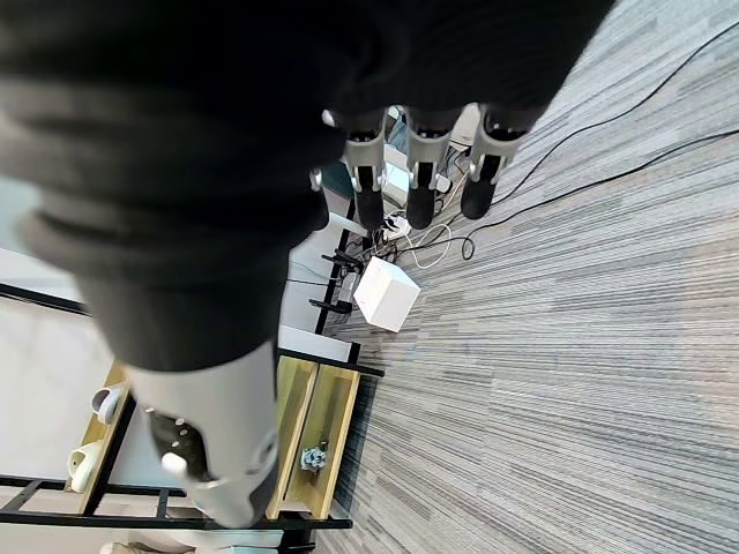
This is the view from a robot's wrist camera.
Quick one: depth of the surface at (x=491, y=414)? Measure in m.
It's about 0.890 meters away.

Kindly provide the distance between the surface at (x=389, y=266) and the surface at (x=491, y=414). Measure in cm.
I get 76.5 centimeters.

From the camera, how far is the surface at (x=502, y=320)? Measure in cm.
Roughly 94.7 centimeters.

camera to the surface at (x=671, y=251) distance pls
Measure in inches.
Roughly 25.3 inches from the viewpoint.

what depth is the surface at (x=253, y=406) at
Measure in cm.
I'd say 7.5 centimeters.

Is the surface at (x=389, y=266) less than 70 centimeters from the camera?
no

